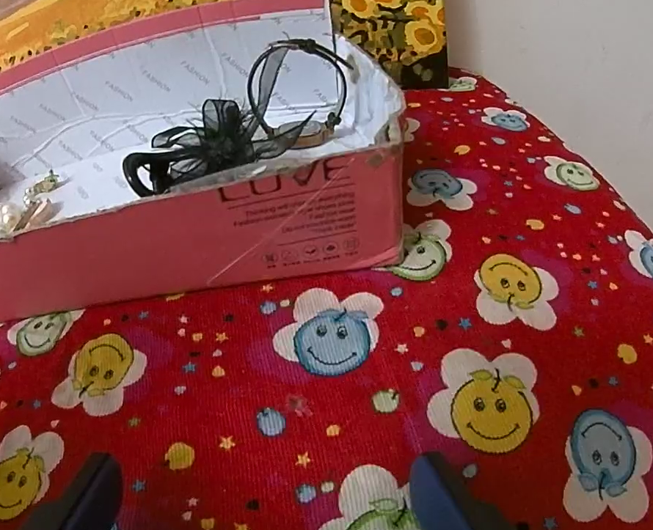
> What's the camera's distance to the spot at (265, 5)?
approx. 23.8 cm
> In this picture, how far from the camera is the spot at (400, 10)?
approx. 30.2 cm
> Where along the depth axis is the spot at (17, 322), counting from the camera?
approx. 17.4 cm
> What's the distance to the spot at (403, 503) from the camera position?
approx. 10.9 cm
